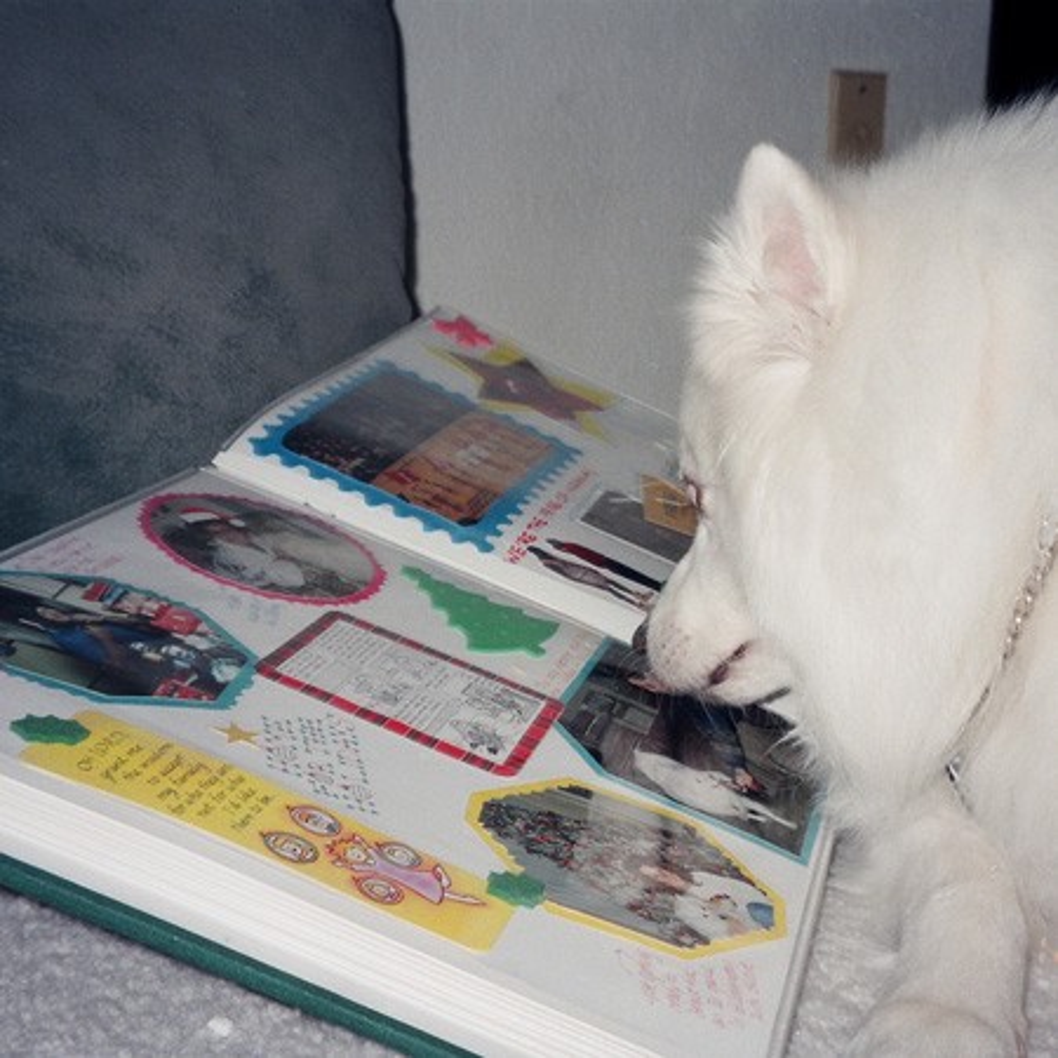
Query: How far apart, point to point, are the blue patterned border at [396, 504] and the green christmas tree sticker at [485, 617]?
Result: About 90 millimetres
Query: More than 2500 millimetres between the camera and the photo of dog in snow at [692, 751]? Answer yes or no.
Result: No
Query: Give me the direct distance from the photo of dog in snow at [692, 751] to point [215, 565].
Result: About 241 millimetres
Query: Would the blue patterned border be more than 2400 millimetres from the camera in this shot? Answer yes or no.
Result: No
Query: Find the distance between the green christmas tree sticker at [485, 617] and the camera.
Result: About 1064 millimetres
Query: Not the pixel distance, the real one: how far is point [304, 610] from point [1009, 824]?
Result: About 334 millimetres
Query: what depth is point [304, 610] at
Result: About 999 millimetres
